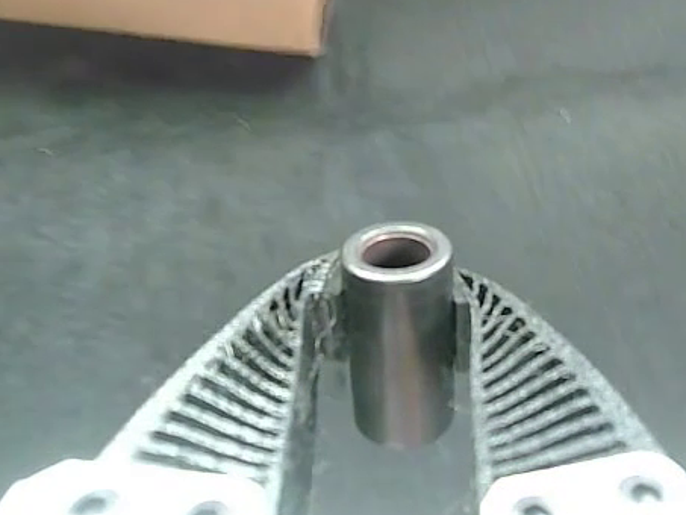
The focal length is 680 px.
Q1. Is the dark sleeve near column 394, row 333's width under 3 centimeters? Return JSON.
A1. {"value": true}

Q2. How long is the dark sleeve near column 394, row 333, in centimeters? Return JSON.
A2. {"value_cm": 4.2}

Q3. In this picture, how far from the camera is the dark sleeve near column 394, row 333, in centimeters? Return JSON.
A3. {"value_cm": 11.6}

